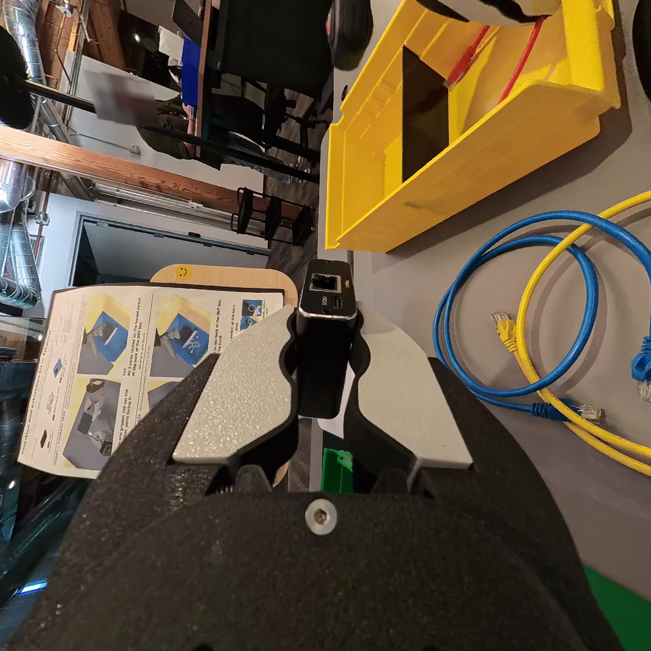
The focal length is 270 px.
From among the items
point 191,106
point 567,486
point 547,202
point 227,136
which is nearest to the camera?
point 567,486

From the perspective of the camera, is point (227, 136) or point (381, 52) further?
point (227, 136)

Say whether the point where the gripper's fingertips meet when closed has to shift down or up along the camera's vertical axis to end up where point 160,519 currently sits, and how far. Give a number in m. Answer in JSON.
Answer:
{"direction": "down", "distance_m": 0.045}

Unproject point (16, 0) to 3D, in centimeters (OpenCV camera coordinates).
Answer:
(-290.4, -305.7, 256.6)

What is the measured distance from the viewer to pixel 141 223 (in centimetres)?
364.9

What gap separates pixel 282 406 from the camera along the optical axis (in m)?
0.075

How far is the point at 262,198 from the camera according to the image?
2.851m

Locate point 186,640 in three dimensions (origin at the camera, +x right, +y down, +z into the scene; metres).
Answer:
(-0.019, 0.042, 0.037)

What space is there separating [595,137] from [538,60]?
0.107 metres

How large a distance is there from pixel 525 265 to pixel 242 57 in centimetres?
139.7

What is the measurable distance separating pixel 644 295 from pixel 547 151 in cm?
13.1

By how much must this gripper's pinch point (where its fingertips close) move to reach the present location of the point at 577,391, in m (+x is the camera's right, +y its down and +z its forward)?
(0.193, 0.059, 0.064)

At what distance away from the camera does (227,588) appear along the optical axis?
0.135 feet

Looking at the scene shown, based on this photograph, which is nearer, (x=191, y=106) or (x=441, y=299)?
(x=441, y=299)

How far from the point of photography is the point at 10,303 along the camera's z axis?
2.434 m

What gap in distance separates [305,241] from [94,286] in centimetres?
265.3

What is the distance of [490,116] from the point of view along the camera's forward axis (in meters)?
0.191

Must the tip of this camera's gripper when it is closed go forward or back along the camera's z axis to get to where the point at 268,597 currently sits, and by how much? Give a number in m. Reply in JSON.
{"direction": "back", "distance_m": 0.103}

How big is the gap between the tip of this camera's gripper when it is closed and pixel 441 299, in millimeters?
238

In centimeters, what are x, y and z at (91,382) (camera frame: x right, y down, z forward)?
(-35.1, 8.5, 41.0)

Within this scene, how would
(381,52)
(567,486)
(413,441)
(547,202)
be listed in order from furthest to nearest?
1. (381,52)
2. (547,202)
3. (567,486)
4. (413,441)

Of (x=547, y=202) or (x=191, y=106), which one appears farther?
(x=191, y=106)

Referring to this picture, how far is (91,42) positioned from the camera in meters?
4.636

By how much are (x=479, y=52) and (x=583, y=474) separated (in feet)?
1.430

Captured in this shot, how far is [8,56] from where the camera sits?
128.7 cm

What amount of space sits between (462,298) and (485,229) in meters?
0.076

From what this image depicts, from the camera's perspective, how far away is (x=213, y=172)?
4772mm
